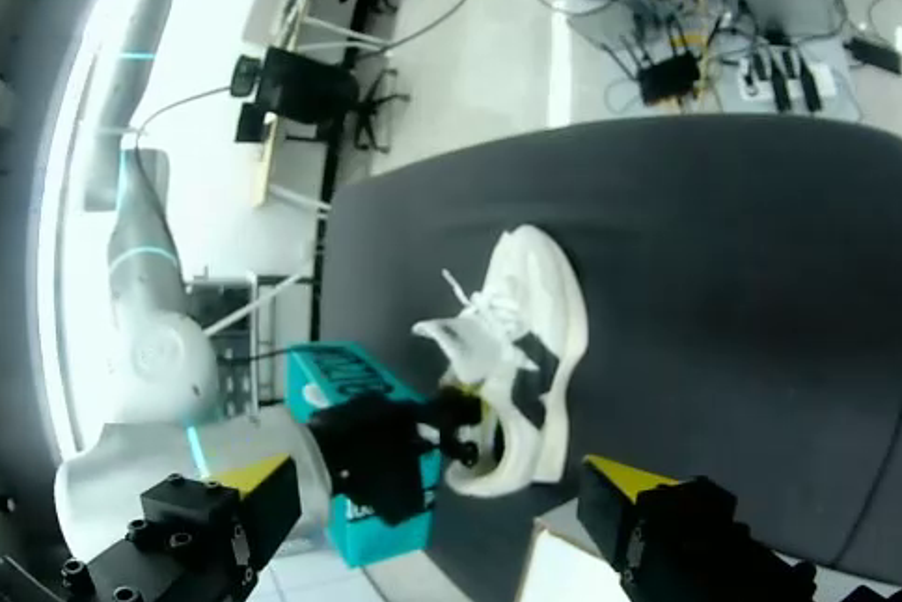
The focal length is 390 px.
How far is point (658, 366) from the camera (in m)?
0.319
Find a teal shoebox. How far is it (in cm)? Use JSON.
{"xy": [325, 373], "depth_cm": 68.7}
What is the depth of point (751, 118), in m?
0.226
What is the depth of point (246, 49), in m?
2.523
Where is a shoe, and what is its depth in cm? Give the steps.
Position in the image: (517, 342)
Endpoints: (488, 266), (534, 479)
Apparent span = √((534 − 488)² + (479 − 266)²) = 218 px
Actual span ≈ 24.2 cm
Distance = focal length × actual span / apparent span = 390 × 24.2 / 218 = 43.3 cm
